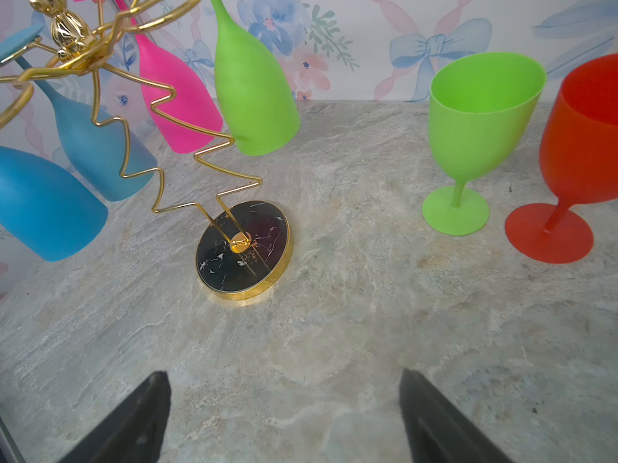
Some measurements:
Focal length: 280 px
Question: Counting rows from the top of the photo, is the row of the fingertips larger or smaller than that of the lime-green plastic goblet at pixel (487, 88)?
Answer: larger

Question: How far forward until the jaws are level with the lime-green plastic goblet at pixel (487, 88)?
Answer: 23.4 centimeters

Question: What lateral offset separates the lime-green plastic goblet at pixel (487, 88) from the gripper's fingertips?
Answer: right: 20.1 centimeters

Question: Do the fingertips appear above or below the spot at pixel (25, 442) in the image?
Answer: above

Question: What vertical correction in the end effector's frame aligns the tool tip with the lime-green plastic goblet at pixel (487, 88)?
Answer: up: 7.8 centimeters

